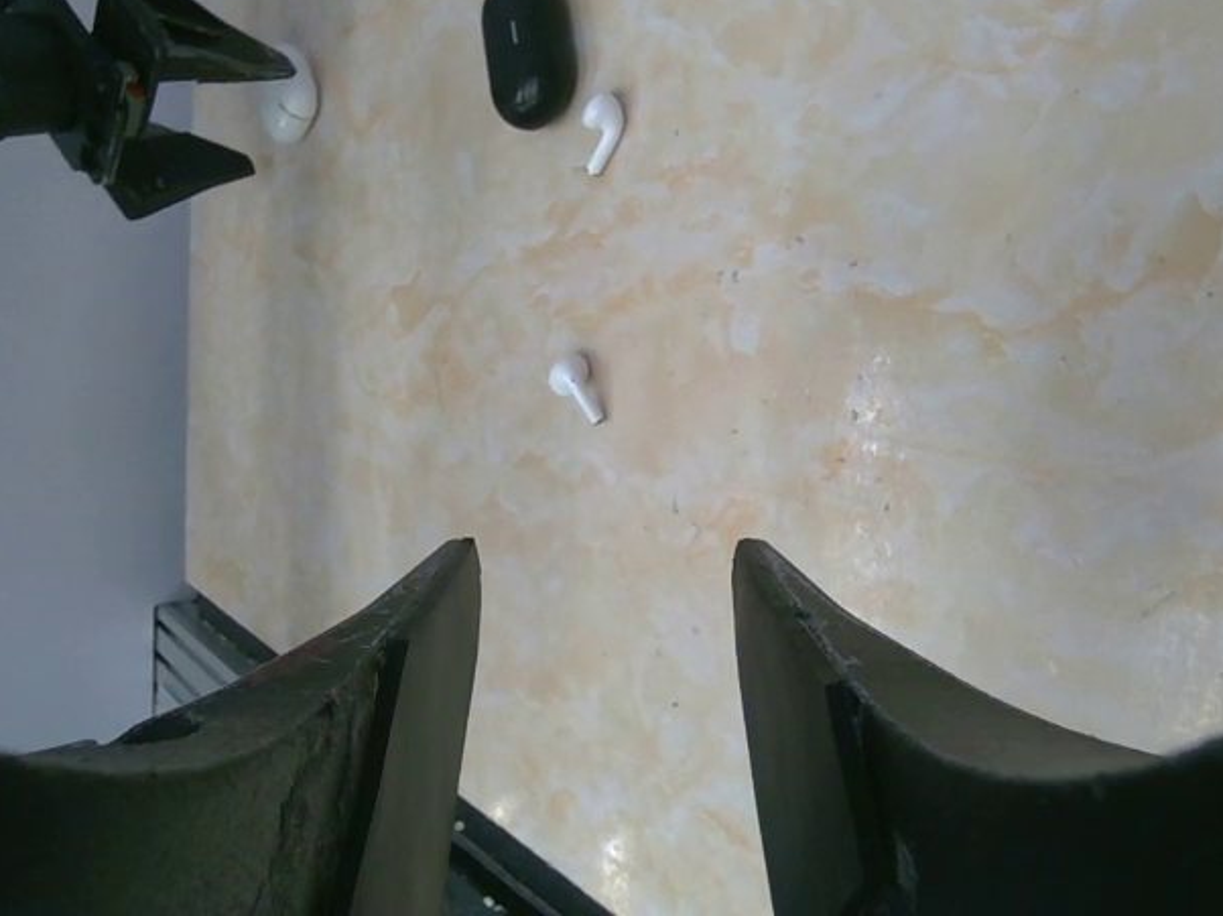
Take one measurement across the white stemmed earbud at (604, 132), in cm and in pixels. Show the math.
Actual size ≈ 2.4 cm
Endpoints: (600, 94), (608, 158)
Size in pixels = √((608 − 600)² + (158 − 94)²) = 64 px
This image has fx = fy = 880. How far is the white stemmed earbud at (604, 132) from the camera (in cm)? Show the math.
Distance from the camera = focal length × actual size / size in pixels = 880 × 2.4 / 64 = 33.0 cm
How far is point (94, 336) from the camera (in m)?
0.698
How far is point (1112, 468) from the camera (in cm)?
22.6
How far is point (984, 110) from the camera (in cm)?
24.5
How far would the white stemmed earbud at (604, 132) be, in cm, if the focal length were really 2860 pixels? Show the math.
Distance from the camera = focal length × actual size / size in pixels = 2860 × 2.4 / 64 = 107.2 cm
